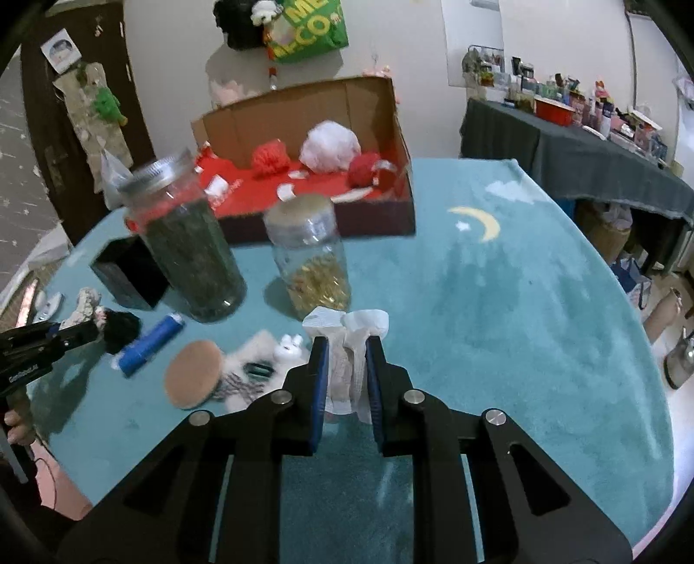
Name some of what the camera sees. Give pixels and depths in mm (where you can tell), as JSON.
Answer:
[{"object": "crumpled white cloth", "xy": [354, 347], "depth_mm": 121}, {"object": "blue tube", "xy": [150, 343], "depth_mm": 167}, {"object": "black box", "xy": [130, 273], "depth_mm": 186}, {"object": "cluttered grey table", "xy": [577, 143]}]

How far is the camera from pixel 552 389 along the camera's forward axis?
0.11 metres

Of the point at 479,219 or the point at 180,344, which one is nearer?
the point at 180,344

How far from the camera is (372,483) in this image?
10.2 centimetres

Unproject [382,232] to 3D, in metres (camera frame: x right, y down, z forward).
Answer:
(0.035, -0.041, 0.244)

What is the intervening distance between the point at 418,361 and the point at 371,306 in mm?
53

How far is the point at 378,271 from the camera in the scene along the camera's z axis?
0.21 meters

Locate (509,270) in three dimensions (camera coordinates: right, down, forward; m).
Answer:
(0.137, -0.005, 0.193)

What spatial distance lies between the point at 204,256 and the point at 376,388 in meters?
0.14

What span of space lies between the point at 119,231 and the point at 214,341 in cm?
45.3

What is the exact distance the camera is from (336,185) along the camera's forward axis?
1.123 ft

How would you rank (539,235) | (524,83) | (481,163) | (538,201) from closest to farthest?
(539,235)
(538,201)
(481,163)
(524,83)

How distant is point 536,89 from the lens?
0.67m

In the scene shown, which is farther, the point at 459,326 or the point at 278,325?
the point at 278,325

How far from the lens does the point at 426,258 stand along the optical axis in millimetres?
218

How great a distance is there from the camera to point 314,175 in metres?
0.38

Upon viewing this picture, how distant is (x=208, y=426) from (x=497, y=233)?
268 millimetres

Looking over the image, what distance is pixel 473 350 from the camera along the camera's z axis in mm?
149
